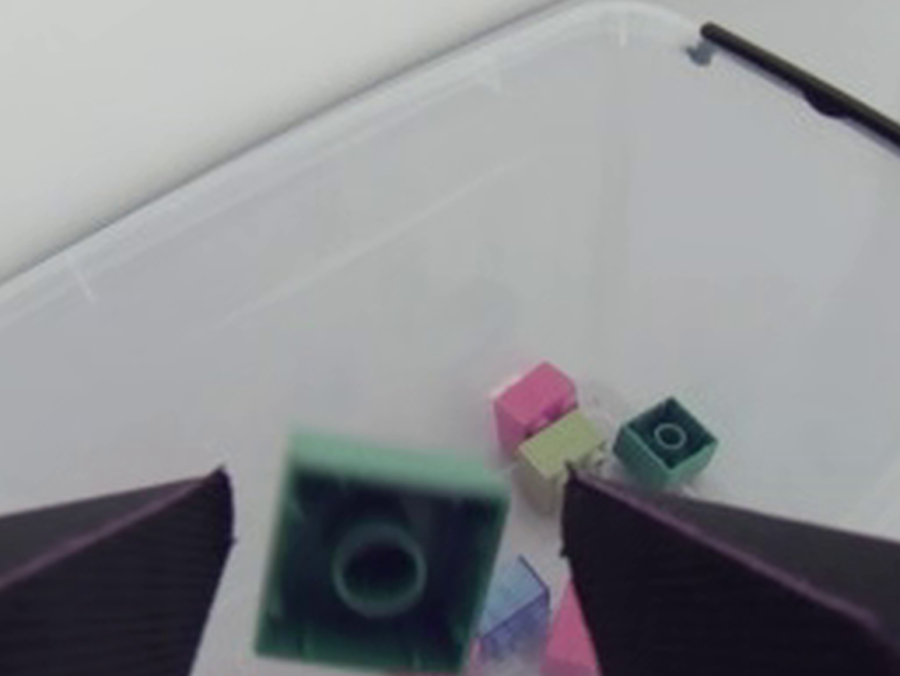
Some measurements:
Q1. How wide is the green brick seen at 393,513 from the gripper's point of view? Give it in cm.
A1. Approx. 2.9 cm.

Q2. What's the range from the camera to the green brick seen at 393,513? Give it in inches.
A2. Approx. 3.9 in.

